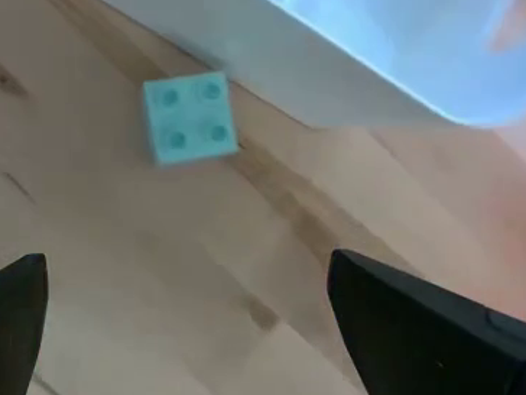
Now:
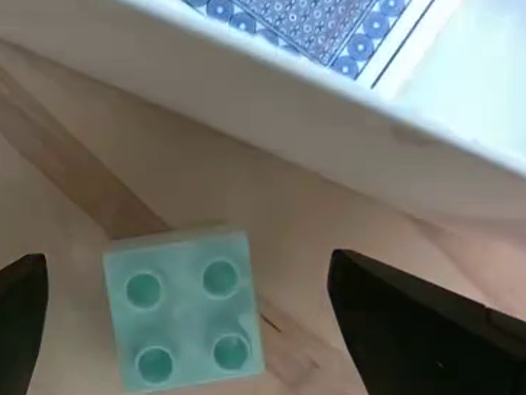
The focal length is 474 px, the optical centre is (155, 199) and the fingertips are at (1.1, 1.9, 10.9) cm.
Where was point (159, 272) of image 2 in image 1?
[177, 90]
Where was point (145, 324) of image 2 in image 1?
[169, 121]
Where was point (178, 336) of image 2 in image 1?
[188, 127]
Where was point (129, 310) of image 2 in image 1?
[161, 109]
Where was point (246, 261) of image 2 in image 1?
[224, 84]
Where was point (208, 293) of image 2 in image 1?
[205, 98]
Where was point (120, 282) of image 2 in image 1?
[155, 97]
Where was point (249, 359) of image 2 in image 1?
[227, 137]
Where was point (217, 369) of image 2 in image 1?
[211, 141]
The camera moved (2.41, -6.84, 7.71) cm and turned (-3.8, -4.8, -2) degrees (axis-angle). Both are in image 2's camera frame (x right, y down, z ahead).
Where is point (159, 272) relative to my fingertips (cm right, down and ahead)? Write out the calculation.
In image 1: (177, 90)
Lens distortion: small
Corrected for the turn = (177, 90) rotated by (3.8, 4.8, 2) degrees = (222, 57)
Disparity in y = 57 - 272 = -215 px
Pixels from centre = 57 - 199 = -142 px
Depth = (focal length · move down - pixels from centre · move ahead) / disparity = (474 · (-6.84) - (-142) · 7.71) / (-215) = (-3242.16 - (-1094.82)) / (-215) = -2147.34 / (-215) = 10.0 cm
Right of the camera = (x - centre x) · depth / focal length = (159 - 155) · 10.0 / 474 = 0.1 cm
Down from the camera = (y - centre y) · depth / focal length = (272 - 199) · 10.0 / 474 = 1.5 cm
Offset = (right, down, depth) - fingertips = (0.1, 1.5, 10.0) - (1.1, 1.9, 10.9) = (-1.0, -0.4, -0.9) cm
Between the fingers? yes
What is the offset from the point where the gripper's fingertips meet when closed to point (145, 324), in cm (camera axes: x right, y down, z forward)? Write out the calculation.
In image 1: (169, 121)
Lens distortion: small
Corrected for the turn = (169, 121) rotated by (3.8, 4.8, 2) degrees = (213, 89)
Disparity in y = 89 - 324 = -235 px
Pixels from centre = 89 - 199 = -110 px
Depth = (focal length · move down - pixels from centre · move ahead) / disparity = (474 · (-6.84) - (-110) · 7.71) / (-235) = (-3242.16 - (-848.1)) / (-235) = -2394.06 / (-235) = 10.2 cm
Right of the camera = (x - centre x) · depth / focal length = (145 - 155) · 10.2 / 474 = -0.2 cm
Down from the camera = (y - centre y) · depth / focal length = (324 - 199) · 10.2 / 474 = 2.7 cm
Offset = (right, down, depth) - fingertips = (-0.2, 2.7, 10.2) - (1.1, 1.9, 10.9) = (-1.3, 0.8, -0.7) cm
Between the fingers? yes
